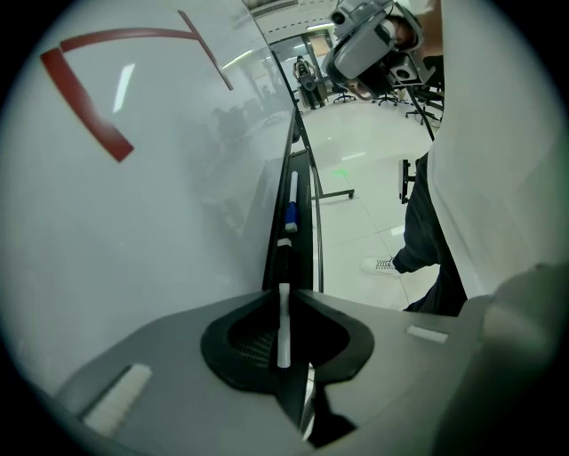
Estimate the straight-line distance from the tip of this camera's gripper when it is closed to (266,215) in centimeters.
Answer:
8.1

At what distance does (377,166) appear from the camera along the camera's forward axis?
1359mm

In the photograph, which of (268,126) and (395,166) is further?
(395,166)

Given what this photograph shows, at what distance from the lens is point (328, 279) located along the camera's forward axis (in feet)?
3.006

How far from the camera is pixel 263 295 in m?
0.099

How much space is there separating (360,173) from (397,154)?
0.695 meters

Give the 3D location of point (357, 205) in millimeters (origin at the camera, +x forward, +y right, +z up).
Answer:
(1174, 685, 190)

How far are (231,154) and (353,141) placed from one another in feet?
7.744

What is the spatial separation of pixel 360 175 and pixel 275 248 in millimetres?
1612

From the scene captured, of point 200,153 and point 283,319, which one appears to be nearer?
point 200,153

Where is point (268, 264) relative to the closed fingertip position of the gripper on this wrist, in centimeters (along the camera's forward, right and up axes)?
(2.7, -2.6, 1.2)

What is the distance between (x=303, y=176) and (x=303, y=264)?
0.450 feet

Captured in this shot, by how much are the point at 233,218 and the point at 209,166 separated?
42 mm

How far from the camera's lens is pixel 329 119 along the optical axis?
2.344 metres

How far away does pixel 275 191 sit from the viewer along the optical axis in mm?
185

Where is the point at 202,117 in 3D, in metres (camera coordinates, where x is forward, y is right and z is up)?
(0.073, -0.061, 0.080)

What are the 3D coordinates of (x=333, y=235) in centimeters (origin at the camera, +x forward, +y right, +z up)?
(109.8, 41.0, -8.7)

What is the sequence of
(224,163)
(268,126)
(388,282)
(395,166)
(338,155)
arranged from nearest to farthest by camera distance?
1. (224,163)
2. (268,126)
3. (388,282)
4. (395,166)
5. (338,155)

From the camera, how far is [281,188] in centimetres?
20.0

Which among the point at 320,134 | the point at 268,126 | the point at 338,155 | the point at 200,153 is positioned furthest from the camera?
the point at 320,134

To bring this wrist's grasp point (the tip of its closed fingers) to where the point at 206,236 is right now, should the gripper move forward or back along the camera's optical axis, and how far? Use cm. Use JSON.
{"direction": "back", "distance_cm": 3.6}

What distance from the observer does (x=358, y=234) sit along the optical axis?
1.015 m

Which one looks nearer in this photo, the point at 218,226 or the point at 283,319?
the point at 218,226

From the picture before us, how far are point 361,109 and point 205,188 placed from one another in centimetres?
334.6

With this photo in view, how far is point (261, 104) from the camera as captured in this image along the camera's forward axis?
179 mm

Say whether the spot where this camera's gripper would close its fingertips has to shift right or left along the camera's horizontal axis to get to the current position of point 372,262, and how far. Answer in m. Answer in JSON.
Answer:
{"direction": "right", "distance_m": 0.584}

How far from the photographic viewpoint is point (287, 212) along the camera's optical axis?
0.167 metres
